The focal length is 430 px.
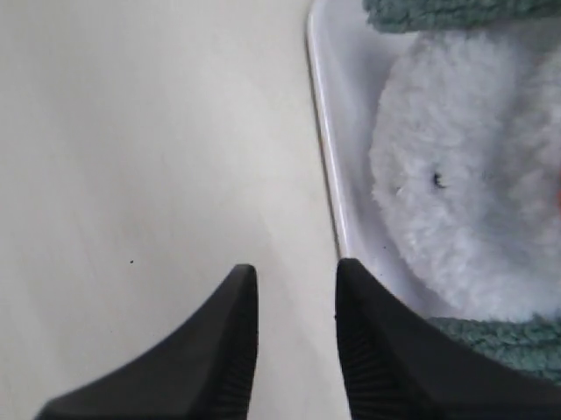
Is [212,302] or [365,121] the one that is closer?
[212,302]

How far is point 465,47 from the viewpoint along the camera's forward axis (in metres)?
0.174

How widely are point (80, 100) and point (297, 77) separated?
12.8 cm

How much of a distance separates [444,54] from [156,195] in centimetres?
17.0

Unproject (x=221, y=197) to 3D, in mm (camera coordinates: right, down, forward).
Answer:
(-35, 3, 258)

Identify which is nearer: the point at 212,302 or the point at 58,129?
the point at 212,302

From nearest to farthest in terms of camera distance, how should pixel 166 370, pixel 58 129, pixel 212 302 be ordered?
pixel 166 370, pixel 212 302, pixel 58 129

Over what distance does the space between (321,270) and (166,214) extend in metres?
0.099

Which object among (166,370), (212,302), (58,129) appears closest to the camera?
(166,370)

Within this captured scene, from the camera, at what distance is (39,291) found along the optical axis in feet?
0.816

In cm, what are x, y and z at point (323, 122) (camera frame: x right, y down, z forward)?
(2.6, -4.2, 26.2)

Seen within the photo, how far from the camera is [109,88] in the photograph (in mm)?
253

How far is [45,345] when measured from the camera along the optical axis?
0.249 metres

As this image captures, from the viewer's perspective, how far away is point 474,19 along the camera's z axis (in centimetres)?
16.7

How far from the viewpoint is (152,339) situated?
25.4 cm

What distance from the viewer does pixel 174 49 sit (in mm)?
256

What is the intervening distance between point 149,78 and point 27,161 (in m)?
0.084

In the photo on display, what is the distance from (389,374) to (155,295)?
8.31 inches

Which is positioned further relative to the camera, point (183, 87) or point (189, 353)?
point (183, 87)

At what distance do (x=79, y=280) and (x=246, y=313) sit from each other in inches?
7.47

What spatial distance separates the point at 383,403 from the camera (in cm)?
7.1

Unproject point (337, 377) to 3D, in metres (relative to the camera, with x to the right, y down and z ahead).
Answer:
(0.035, 0.113, 0.264)

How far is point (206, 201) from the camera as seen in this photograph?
0.258 metres
